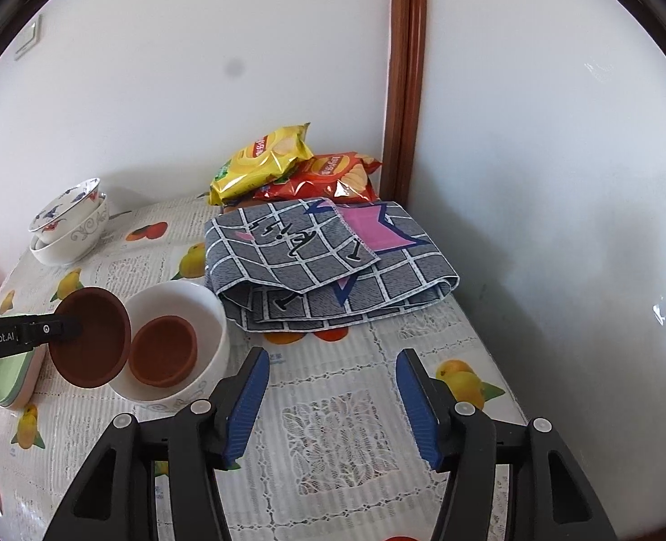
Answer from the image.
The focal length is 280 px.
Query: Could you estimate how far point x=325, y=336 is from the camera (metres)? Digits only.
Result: 0.264
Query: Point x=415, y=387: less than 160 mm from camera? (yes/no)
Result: Yes
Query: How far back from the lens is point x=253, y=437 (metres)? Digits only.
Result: 0.187
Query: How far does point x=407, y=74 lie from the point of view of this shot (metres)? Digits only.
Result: 0.440
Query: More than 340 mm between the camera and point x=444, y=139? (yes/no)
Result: Yes
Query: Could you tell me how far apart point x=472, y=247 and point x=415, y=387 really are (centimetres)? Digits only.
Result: 40.6
